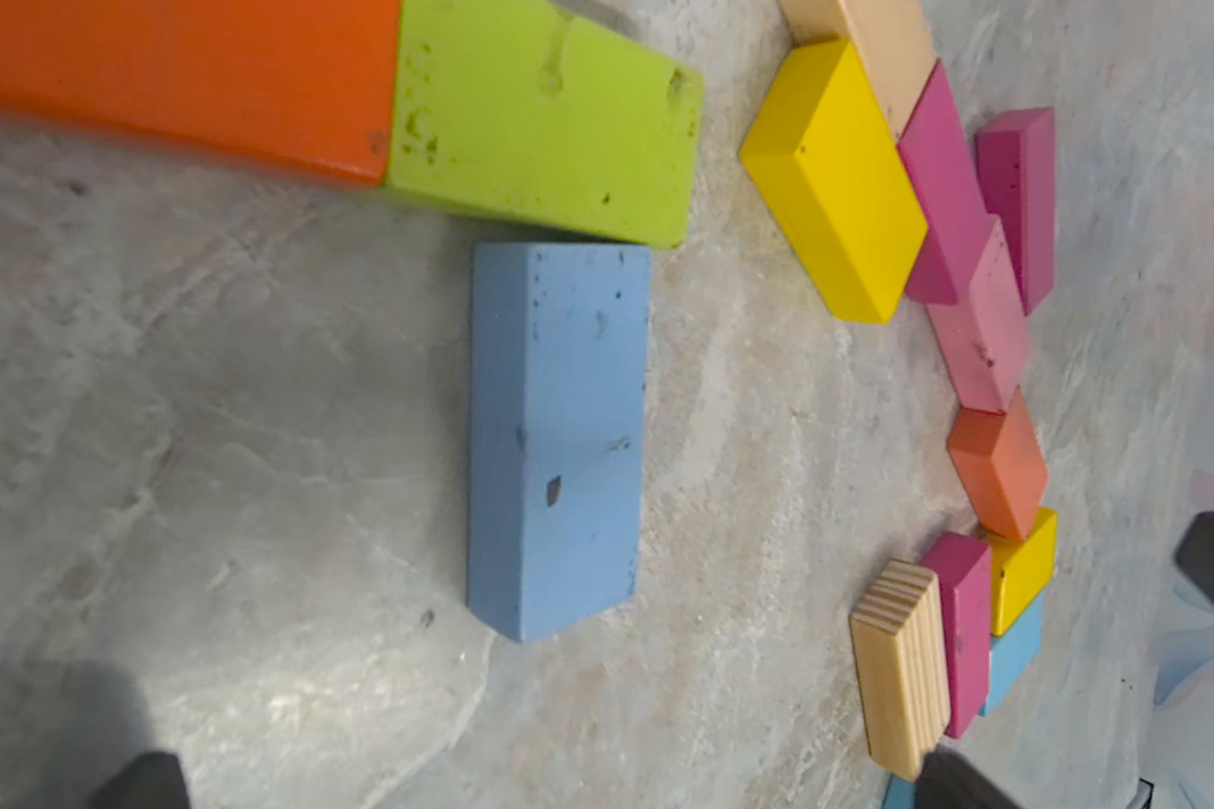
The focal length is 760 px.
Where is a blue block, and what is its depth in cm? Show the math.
Pixel: (559, 434)
Edges: (548, 637), (562, 243)
Apparent size = sqrt((562 - 548)^2 + (637 - 243)^2) = 394 px
True size ≈ 5.9 cm
Distance from the camera = focal length * true size / apparent size = 760 * 5.9 / 394 = 11.4 cm
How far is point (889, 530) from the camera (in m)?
0.235
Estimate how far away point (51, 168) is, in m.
0.084
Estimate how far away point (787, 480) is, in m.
0.192
